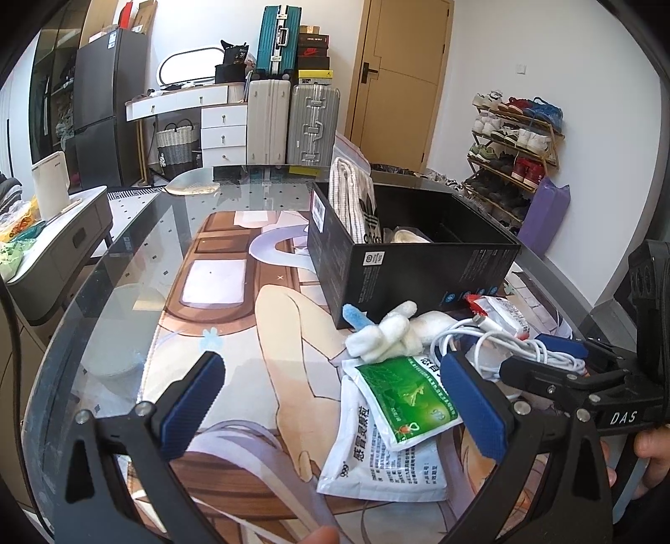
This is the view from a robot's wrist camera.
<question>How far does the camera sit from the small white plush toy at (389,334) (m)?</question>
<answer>0.149</answer>
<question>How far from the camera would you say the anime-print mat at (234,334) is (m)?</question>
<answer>0.172</answer>
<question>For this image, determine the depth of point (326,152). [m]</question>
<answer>1.764</answer>
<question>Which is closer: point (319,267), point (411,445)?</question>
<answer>point (411,445)</answer>
